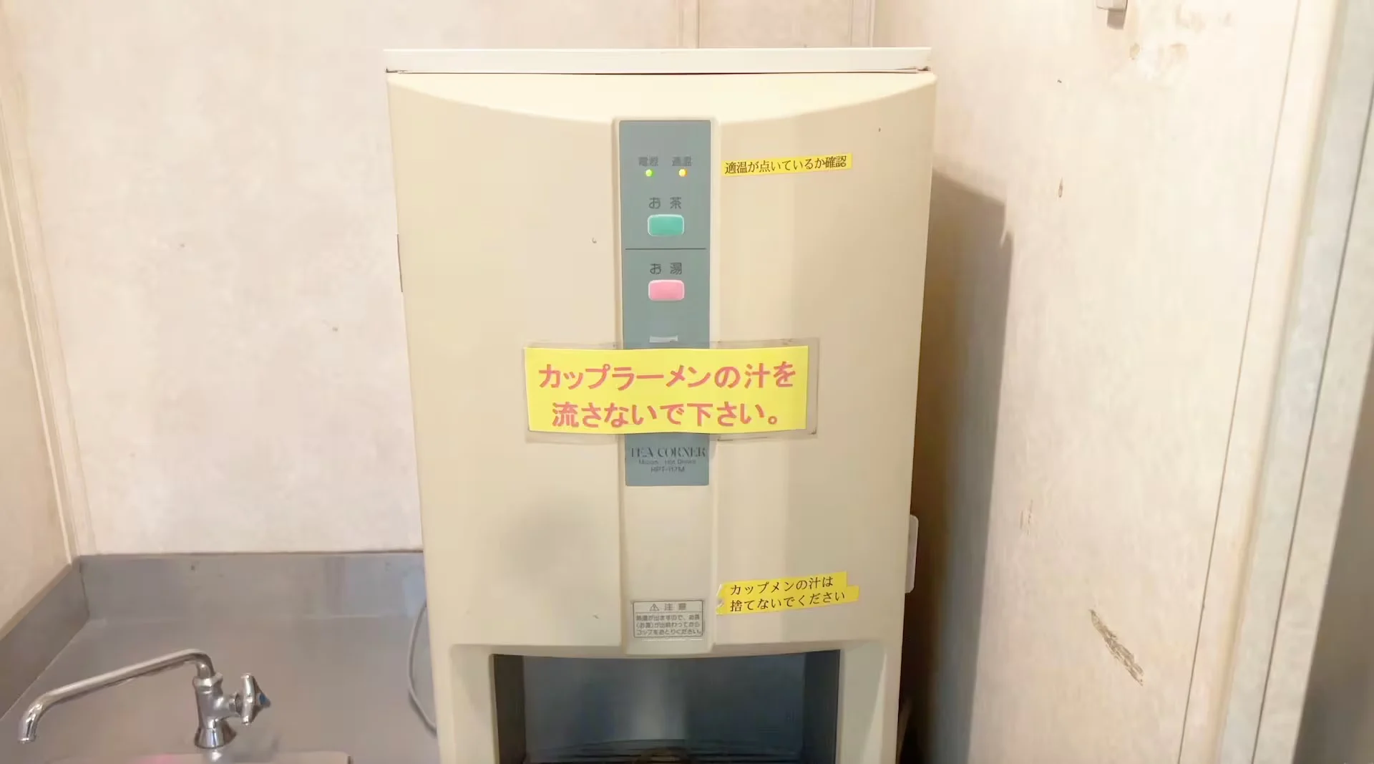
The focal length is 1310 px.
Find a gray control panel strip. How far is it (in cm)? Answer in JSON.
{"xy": [664, 271], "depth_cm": 87.1}
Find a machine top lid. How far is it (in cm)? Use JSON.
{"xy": [661, 61], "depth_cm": 87.5}
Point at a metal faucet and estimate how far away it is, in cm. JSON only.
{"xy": [201, 683], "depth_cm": 121.8}
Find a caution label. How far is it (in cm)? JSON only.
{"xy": [789, 165], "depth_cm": 85.8}
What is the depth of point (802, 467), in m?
0.92
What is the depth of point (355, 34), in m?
1.28
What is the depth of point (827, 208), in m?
0.87
